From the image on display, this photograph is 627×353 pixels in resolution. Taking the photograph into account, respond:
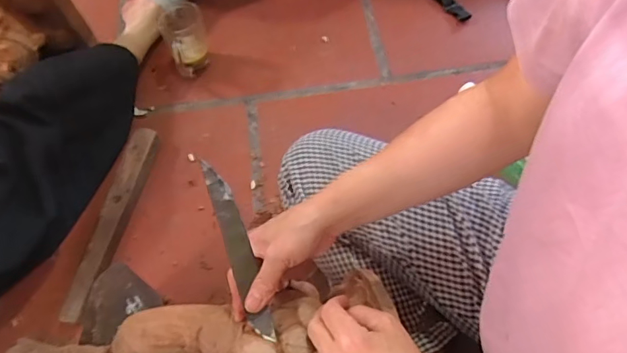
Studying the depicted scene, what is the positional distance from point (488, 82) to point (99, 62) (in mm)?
669

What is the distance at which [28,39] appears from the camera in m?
0.800

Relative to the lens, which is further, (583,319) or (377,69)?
(377,69)

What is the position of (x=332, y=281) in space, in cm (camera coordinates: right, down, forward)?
(2.5, 13.7, 61.7)

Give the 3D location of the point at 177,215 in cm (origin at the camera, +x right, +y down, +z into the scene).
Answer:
(-21.5, 6.2, 74.6)

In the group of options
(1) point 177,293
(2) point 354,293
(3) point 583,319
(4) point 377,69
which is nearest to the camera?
(3) point 583,319

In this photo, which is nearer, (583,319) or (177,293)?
(583,319)

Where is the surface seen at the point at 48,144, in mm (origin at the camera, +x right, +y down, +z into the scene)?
(-386, -47, 680)

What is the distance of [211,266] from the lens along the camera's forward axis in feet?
2.330

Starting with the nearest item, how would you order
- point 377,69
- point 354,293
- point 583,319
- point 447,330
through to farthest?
1. point 583,319
2. point 354,293
3. point 447,330
4. point 377,69

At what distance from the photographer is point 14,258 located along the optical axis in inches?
24.58

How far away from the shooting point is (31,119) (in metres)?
0.662

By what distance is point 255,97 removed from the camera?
885 millimetres

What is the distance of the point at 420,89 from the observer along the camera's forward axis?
2.897 feet

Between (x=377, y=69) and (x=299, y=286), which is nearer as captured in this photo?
(x=299, y=286)

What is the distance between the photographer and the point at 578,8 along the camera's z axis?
321mm

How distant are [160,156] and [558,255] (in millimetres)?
652

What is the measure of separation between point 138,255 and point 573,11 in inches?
24.88

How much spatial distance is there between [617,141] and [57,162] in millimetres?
702

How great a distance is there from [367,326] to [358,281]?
0.101 m

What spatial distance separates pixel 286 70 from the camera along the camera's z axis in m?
0.916

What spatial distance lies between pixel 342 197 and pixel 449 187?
10.6 cm

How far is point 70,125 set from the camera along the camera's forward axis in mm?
728
